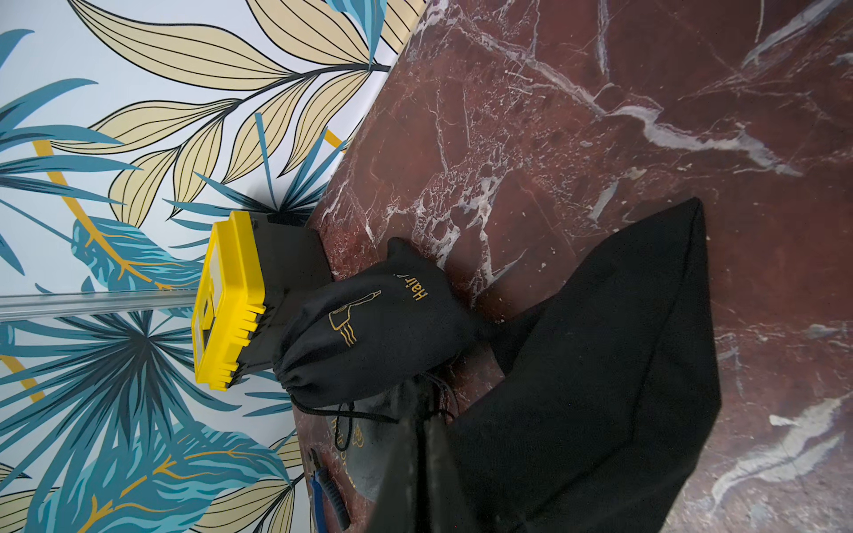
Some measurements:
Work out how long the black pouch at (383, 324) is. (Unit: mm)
197mm end to end.
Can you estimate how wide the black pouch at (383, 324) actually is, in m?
Roughly 0.133m.
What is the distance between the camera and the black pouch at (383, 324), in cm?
29.1cm from the camera.
